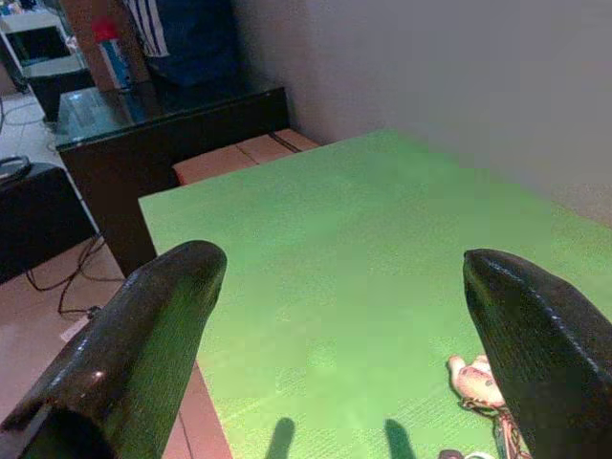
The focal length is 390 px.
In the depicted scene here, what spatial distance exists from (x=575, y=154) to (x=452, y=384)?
30.8 centimetres

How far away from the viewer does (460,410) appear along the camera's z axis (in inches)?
10.82

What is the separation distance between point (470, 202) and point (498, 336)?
1.428 ft

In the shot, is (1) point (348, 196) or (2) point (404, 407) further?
(1) point (348, 196)

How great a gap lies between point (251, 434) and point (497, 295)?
241 mm

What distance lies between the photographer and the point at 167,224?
488 millimetres

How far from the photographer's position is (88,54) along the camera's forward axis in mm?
1006

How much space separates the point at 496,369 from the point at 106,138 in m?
0.885

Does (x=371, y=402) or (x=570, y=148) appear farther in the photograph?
(x=570, y=148)

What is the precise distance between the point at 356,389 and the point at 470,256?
22.8 centimetres

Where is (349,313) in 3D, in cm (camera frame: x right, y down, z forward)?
(3.8, 7.3, 35.4)

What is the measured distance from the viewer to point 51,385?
0.183ft

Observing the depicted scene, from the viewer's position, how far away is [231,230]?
0.470 metres

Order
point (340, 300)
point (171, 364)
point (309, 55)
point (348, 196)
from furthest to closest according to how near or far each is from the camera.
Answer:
point (309, 55) → point (348, 196) → point (340, 300) → point (171, 364)

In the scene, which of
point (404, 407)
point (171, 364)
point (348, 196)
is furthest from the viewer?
point (348, 196)

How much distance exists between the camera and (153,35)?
96.0 cm

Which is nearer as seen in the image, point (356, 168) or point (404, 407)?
point (404, 407)

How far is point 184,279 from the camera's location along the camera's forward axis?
7.9cm

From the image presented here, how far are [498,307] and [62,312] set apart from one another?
51.39 inches

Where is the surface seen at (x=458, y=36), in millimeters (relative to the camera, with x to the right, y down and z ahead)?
(196, -256, 498)

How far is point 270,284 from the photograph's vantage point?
1.280 ft

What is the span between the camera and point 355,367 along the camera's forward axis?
0.308m

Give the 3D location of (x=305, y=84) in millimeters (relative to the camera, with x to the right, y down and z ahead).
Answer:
(-6, -334, 869)
